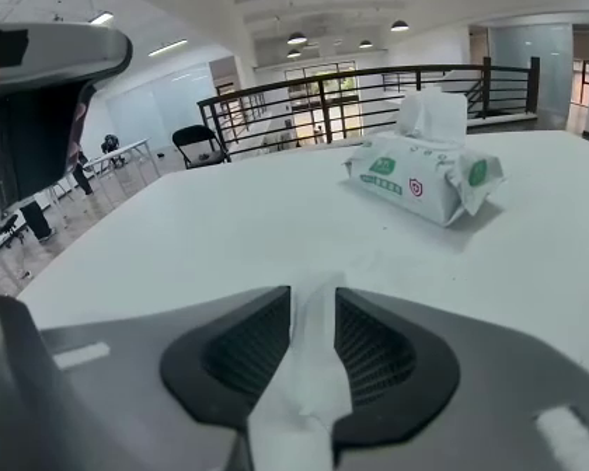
Locate the wet wipe pack with one point.
(425, 175)
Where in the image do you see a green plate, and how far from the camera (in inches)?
This image doesn't seem to have a green plate in it.
